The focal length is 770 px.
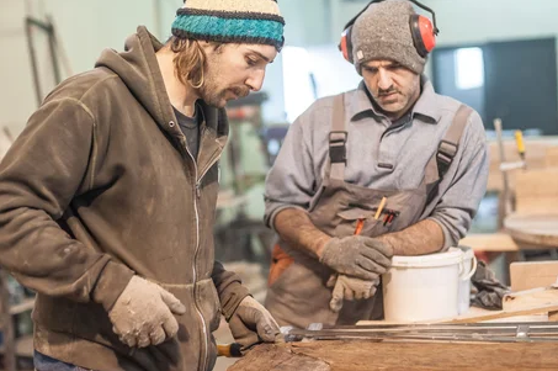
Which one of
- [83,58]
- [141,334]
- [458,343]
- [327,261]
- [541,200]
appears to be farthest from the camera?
[83,58]

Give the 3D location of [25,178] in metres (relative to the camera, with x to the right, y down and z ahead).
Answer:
(-0.51, -0.01, 1.56)

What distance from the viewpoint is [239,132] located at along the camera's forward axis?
27.8 feet

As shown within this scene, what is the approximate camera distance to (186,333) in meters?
1.82

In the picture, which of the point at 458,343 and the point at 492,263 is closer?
the point at 458,343

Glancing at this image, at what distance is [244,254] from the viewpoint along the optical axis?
827 cm

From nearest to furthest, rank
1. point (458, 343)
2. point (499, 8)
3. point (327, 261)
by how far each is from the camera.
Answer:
point (458, 343) → point (327, 261) → point (499, 8)

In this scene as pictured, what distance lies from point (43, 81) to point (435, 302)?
15.5 ft

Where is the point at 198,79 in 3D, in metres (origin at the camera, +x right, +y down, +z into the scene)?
(-0.19, -0.25, 1.83)

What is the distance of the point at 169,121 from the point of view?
1761 millimetres

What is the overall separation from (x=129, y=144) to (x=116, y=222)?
181mm

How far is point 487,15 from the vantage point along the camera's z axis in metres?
9.81

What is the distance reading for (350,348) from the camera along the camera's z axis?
6.65 feet

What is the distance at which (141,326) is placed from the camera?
1.58 meters

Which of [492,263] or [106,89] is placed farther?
[492,263]

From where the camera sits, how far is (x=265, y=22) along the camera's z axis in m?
1.84

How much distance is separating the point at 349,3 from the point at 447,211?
25.2 feet

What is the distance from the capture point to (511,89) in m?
9.40

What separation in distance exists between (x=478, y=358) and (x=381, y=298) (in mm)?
708

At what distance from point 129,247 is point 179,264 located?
130 mm

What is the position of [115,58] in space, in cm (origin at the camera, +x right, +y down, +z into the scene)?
(-38, -29, 177)

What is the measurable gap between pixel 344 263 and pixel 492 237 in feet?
6.23

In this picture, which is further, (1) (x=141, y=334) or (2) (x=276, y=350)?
(2) (x=276, y=350)
